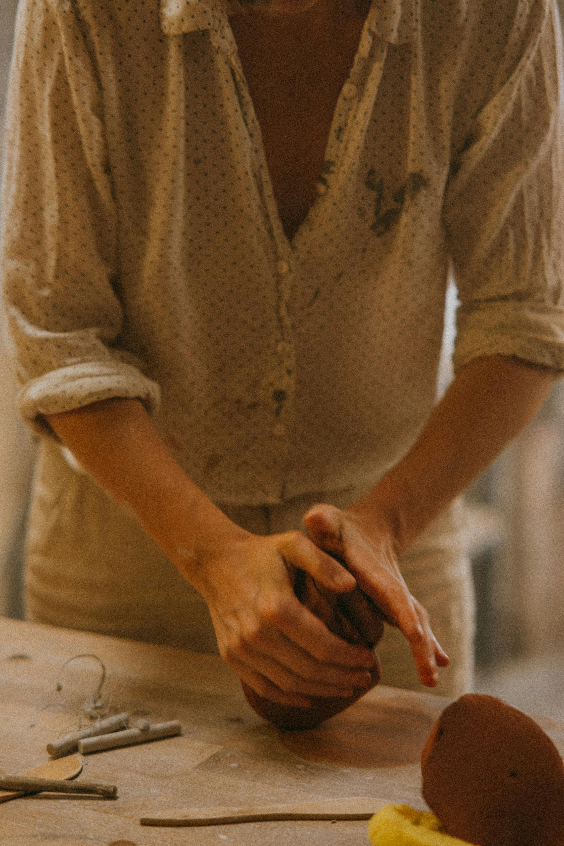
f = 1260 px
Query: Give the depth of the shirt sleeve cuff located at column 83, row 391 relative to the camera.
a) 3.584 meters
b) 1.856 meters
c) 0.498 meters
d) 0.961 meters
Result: d) 0.961 meters
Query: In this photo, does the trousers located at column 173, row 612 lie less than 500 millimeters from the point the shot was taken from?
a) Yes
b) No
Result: b) No
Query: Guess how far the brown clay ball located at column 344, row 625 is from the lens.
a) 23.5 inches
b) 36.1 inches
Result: b) 36.1 inches
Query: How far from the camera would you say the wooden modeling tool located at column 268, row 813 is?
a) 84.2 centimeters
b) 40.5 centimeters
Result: a) 84.2 centimeters
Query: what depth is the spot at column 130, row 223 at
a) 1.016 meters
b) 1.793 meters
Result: a) 1.016 meters
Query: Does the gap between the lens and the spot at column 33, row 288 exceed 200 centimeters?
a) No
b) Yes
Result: a) No
